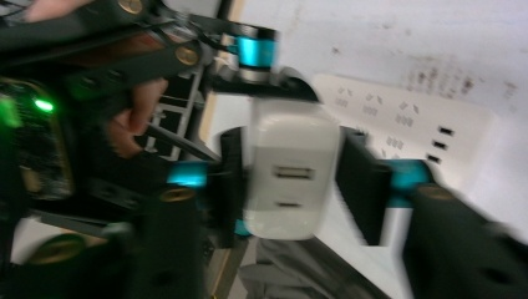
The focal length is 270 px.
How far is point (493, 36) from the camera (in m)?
0.255
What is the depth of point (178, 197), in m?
0.070
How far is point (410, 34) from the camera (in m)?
0.313
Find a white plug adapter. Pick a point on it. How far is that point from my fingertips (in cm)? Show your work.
Where the fingertips would meet: at (284, 165), depth ≈ 11.2 cm
White plug adapter: at (292, 136), depth ≈ 9.2 cm
Forward = object depth − fingertip depth = 9.2 − 11.2 = -2.0 cm
Right of the fingertips ≈ 0.1 cm
Down from the fingertips ≈ -1.1 cm
Total distance = √(forward² + right² + down²) = √((-2.0)² + 0.1² + (-1.1)²) = 2.3 cm
